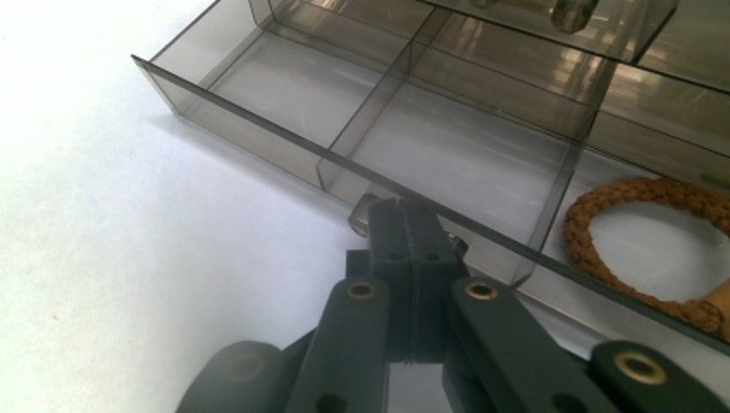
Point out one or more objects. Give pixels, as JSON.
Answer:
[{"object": "small clear knob", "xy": [362, 212]}, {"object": "brown braided ring", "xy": [646, 236]}]

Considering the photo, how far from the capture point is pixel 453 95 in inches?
6.14

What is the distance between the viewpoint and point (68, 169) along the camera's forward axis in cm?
14.6

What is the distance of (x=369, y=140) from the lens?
148 mm

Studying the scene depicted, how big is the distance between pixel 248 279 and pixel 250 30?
0.125 metres

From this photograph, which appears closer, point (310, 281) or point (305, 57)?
point (310, 281)

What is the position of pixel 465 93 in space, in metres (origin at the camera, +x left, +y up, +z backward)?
(-0.042, 0.047, -0.156)

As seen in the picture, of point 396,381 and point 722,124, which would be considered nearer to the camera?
point 396,381

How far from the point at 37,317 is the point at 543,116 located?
192mm

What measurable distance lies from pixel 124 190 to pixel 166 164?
1.7 cm

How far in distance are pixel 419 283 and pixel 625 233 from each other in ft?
0.315

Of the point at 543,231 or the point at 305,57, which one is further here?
the point at 305,57

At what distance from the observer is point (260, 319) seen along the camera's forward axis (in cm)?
11.7

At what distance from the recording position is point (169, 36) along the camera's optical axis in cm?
18.1

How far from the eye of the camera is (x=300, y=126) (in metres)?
0.152

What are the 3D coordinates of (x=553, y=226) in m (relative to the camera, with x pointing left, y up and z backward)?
(-0.064, -0.007, -0.127)

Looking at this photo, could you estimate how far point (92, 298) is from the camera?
122 mm

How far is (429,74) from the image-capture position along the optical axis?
0.527ft
